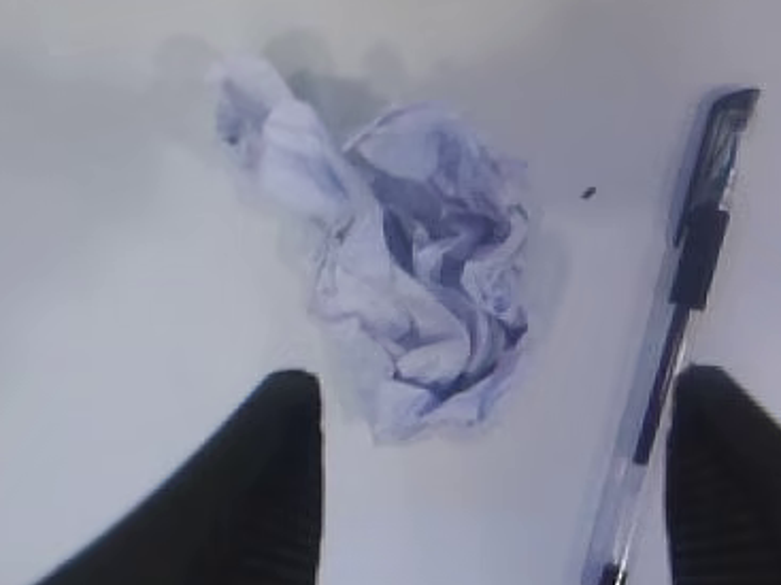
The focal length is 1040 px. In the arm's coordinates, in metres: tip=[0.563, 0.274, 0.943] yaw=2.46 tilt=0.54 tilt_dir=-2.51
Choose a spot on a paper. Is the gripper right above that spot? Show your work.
Paper: pixel (416, 269)
Spot straight below the gripper: (405, 380)
Offset right in the picture ≈ 0.001 m
Offset up in the picture ≈ 0.026 m
Picture right, in the arm's axes = (cos(yaw), sin(yaw)) = (cos(2.46), sin(2.46)) = (-0.777, 0.630)
Picture up, in the arm's axes = (-sin(yaw), cos(yaw)) = (-0.630, -0.777)
Move = offset right * picture right + offset up * picture up = 0.001 * (-0.777, 0.630) + 0.026 * (-0.630, -0.777) = (-0.017, -0.020) m
Target = tip + move = (0.563, 0.274) + (-0.017, -0.020) = (0.546, 0.254) m
Length of the move = sqrt((-0.017)^2 + (-0.020)^2) = 0.026 m
Lined up (within 0.02 m)? 0.026 >= 0.02, so no
